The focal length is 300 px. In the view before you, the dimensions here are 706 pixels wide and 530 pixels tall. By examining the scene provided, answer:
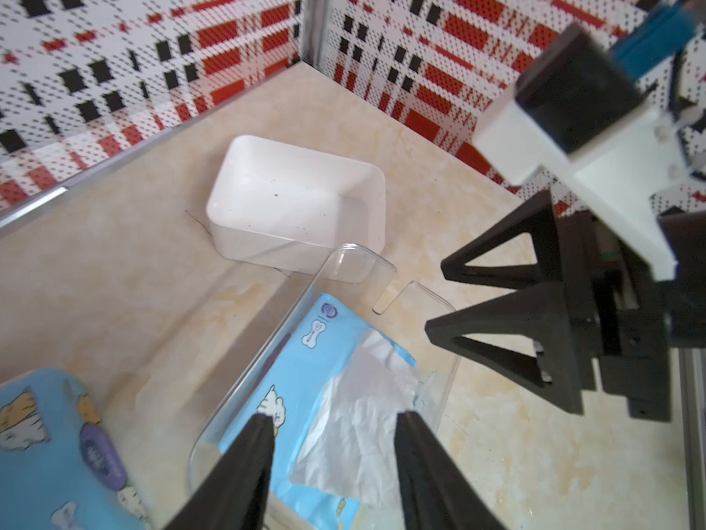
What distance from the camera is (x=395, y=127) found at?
1.703 ft

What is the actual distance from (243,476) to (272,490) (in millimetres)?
150

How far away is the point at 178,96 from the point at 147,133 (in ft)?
0.230

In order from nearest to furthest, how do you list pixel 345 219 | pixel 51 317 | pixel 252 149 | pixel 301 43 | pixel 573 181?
pixel 573 181
pixel 51 317
pixel 252 149
pixel 345 219
pixel 301 43

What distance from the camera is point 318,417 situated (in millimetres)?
208

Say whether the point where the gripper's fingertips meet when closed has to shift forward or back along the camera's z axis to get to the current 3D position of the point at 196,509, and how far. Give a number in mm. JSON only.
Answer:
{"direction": "back", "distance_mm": 38}

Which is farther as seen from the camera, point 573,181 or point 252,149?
point 252,149

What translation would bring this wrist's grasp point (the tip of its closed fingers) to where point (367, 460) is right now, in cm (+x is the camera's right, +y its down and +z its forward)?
(1.5, 6.2, 8.9)

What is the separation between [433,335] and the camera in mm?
191

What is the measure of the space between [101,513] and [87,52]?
0.403m

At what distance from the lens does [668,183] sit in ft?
0.403

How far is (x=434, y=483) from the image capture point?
67 mm

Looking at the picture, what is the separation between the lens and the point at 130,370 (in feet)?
0.814

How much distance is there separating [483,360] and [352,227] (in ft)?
0.795

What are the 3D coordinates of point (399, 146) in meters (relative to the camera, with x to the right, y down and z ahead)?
(0.075, -0.184, 0.498)

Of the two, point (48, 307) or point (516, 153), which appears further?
point (48, 307)

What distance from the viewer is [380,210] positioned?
348 mm

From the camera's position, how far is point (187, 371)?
0.260m

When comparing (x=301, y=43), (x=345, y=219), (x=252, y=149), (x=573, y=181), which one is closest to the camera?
(x=573, y=181)

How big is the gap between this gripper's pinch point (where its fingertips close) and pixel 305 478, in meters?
0.119

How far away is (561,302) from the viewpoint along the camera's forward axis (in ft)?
0.459

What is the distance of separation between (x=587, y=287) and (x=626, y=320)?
0.017 metres

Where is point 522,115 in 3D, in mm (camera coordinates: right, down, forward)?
(63, -53, 116)

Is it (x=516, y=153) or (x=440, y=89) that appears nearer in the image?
(x=516, y=153)

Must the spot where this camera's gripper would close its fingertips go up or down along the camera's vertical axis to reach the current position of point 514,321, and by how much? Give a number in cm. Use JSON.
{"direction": "up", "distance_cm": 2.4}

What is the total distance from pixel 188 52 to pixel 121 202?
222mm

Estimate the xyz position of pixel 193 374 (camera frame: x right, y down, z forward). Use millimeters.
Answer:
(-146, 93, 260)
